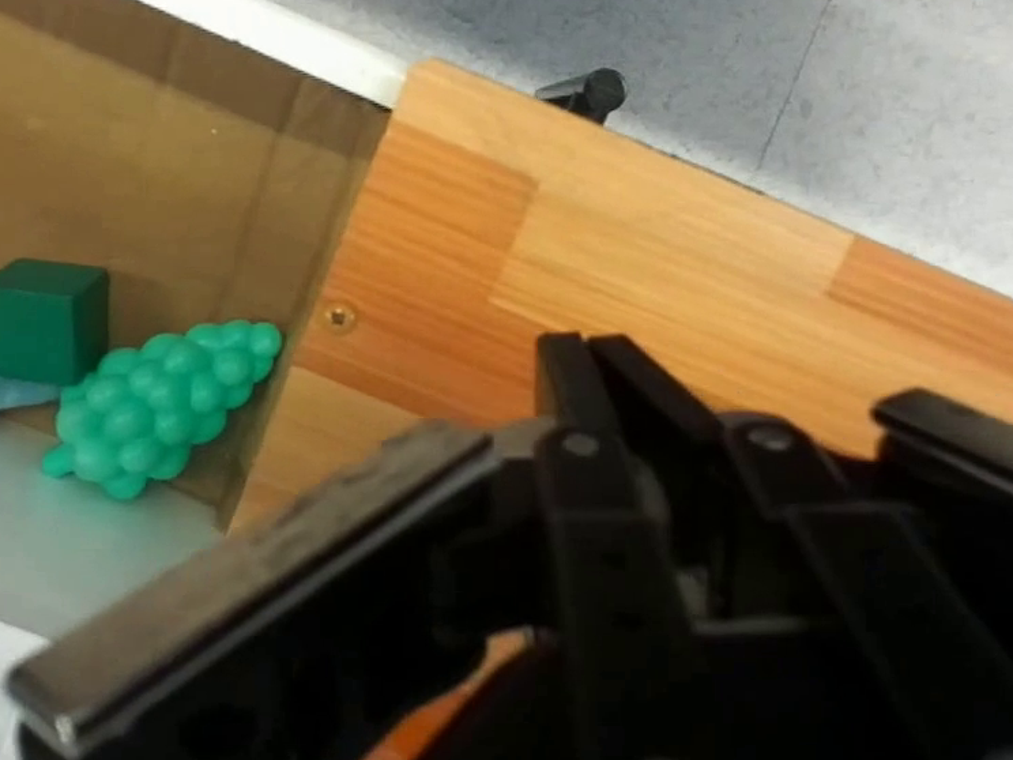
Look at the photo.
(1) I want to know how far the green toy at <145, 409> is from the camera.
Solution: It's 30.2cm away.
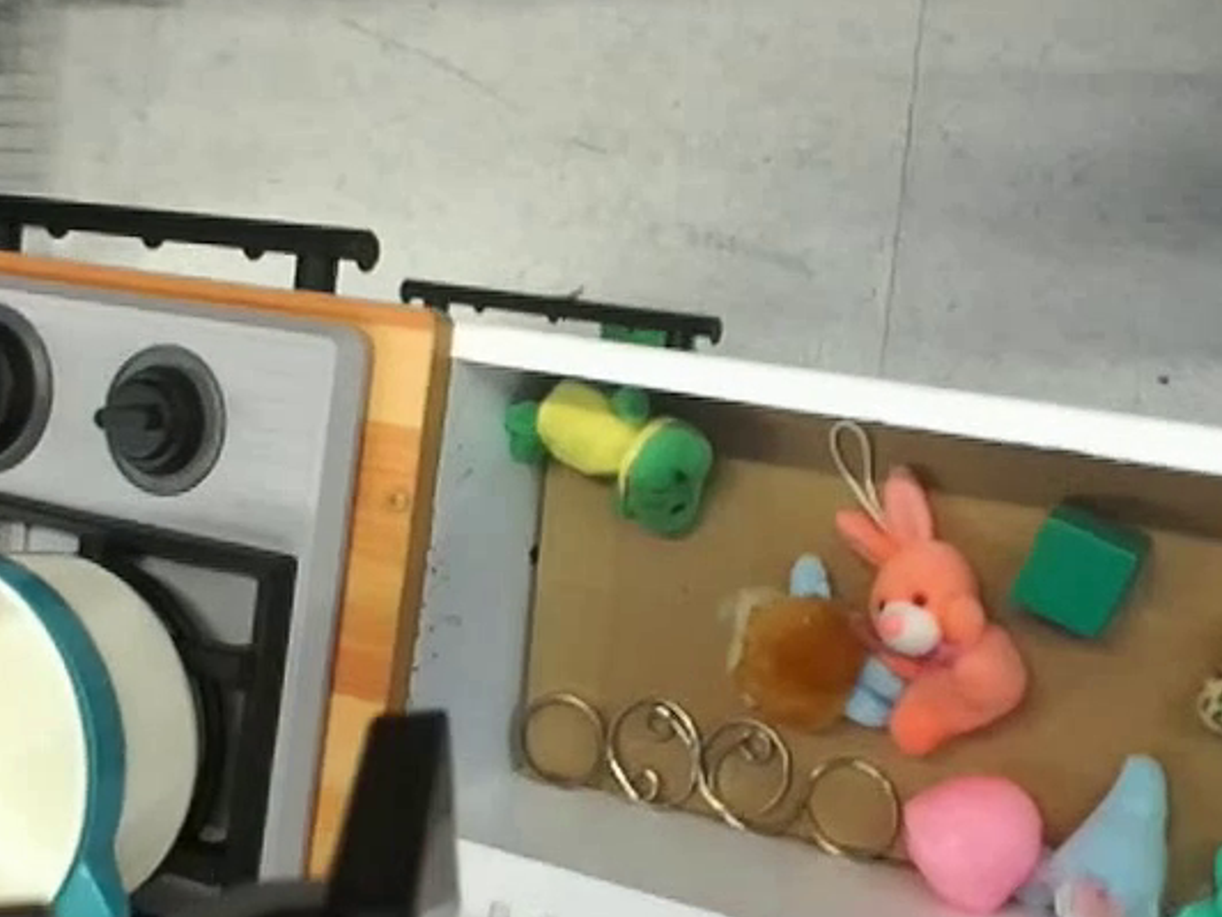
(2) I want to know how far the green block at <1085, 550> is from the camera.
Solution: It's 51.5cm away.
